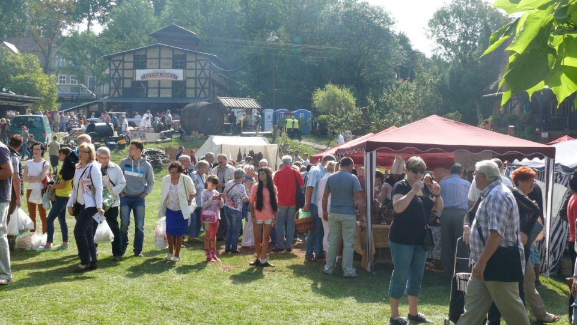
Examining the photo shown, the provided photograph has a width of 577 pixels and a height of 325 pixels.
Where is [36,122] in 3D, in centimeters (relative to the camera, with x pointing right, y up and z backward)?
(-1203, 192, -2738)

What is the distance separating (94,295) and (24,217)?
2.39m

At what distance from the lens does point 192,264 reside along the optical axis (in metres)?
8.60

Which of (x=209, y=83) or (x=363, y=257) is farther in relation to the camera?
(x=209, y=83)

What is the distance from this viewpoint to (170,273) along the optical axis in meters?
7.86

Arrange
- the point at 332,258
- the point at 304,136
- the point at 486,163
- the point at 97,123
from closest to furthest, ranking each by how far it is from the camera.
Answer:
the point at 486,163
the point at 332,258
the point at 97,123
the point at 304,136

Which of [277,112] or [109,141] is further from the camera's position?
[277,112]

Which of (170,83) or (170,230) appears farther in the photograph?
(170,83)

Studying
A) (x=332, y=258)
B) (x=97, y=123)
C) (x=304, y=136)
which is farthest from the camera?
(x=304, y=136)

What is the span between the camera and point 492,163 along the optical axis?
455cm

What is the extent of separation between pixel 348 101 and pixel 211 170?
1209 inches

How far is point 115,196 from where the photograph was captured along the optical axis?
8008 mm

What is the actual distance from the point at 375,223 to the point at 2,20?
191 feet

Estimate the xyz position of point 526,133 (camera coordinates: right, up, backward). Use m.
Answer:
(11.96, 1.48, -28.80)

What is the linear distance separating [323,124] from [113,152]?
55.8 feet

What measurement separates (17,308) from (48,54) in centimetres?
6651

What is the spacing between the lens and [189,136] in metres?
34.3

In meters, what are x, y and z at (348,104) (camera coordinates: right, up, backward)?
(4.28, 4.13, -41.03)

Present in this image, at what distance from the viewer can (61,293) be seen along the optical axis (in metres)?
6.32

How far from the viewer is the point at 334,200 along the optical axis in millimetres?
8102

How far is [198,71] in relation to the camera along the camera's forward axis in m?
47.2

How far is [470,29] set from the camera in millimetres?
54812

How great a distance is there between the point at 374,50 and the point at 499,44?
53.7 meters
